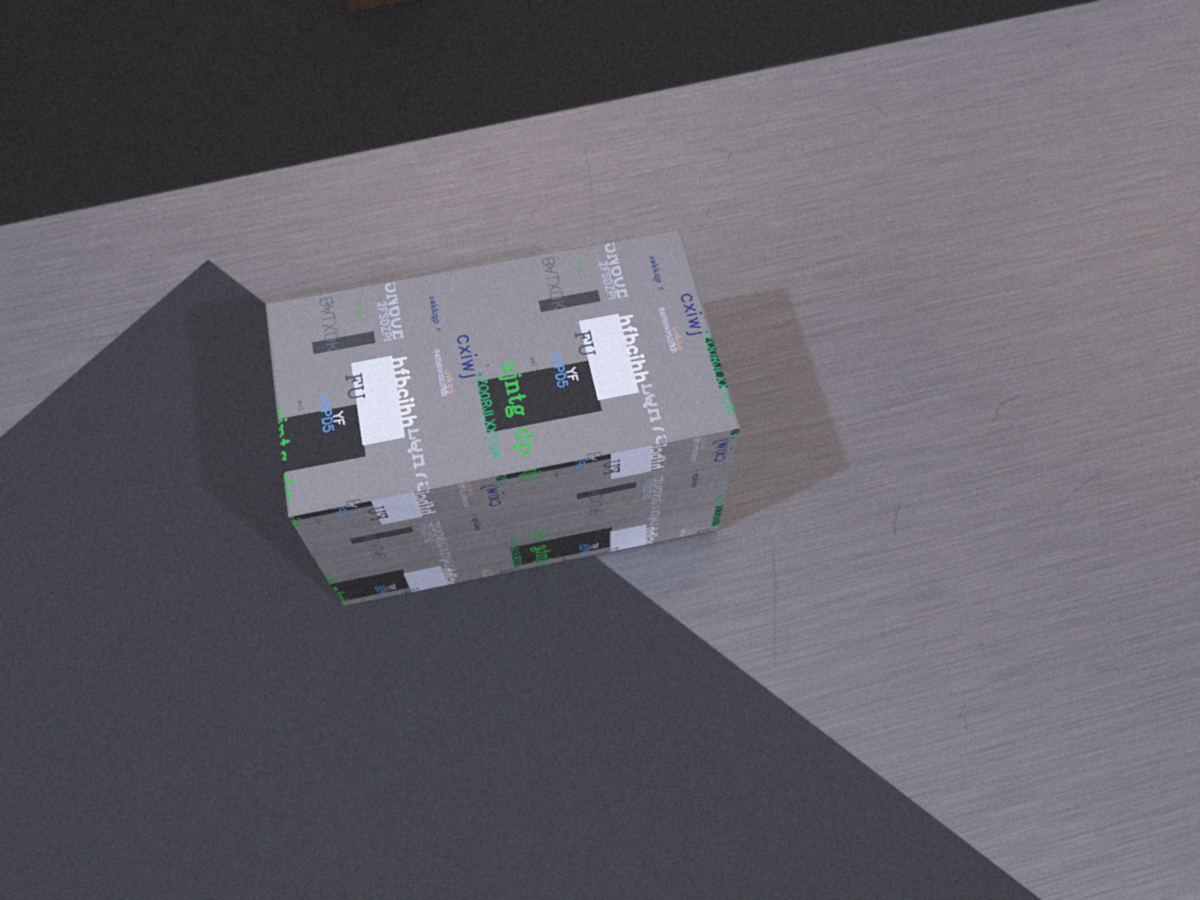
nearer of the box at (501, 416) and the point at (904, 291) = The box at (501, 416).
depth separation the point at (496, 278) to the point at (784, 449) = 59 millimeters.
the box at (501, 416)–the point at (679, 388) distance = 50 millimeters.
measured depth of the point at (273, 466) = 400 millimeters.
